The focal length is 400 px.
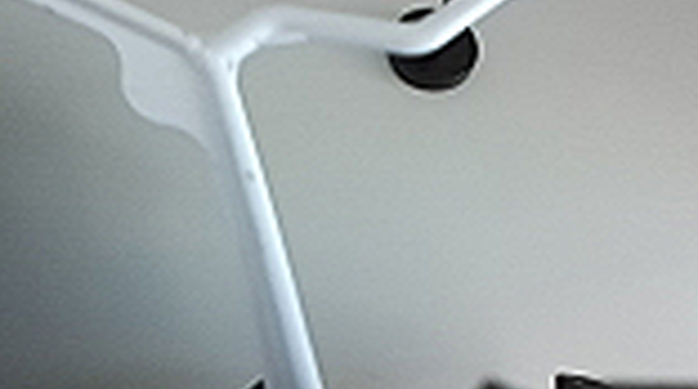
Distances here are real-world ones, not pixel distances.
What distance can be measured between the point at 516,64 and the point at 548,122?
0.101ft

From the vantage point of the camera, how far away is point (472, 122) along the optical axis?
7.37 inches

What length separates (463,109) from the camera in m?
0.19

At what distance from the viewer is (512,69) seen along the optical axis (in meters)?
0.19

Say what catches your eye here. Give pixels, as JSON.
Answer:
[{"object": "round black hook", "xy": [436, 60]}]

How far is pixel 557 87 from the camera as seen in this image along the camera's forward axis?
7.29 inches

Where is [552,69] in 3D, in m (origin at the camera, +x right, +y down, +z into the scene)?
(0.095, -0.058, 0.188)

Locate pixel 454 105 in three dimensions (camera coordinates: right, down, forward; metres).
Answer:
(0.049, -0.041, 0.187)

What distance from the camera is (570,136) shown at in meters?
0.19

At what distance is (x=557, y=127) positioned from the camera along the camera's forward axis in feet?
0.60

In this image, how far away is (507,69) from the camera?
187 millimetres

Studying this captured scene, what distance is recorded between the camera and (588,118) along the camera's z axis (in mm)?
187
